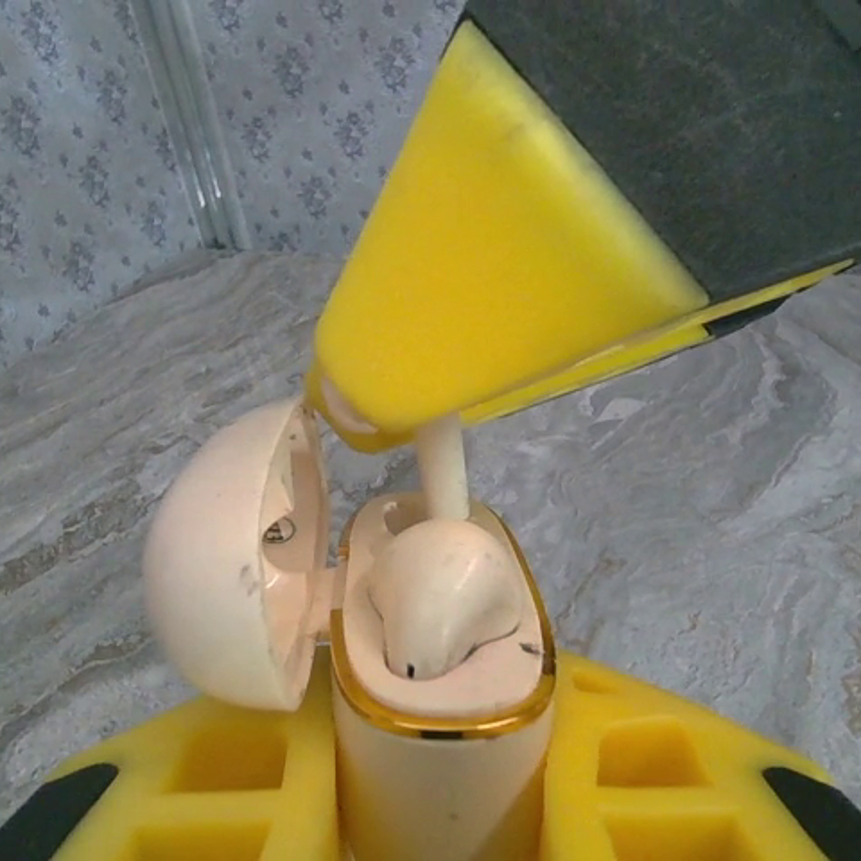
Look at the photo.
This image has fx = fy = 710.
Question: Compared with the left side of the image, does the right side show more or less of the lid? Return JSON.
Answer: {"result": "less"}

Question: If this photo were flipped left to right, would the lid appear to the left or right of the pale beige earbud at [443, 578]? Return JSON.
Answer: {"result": "right"}

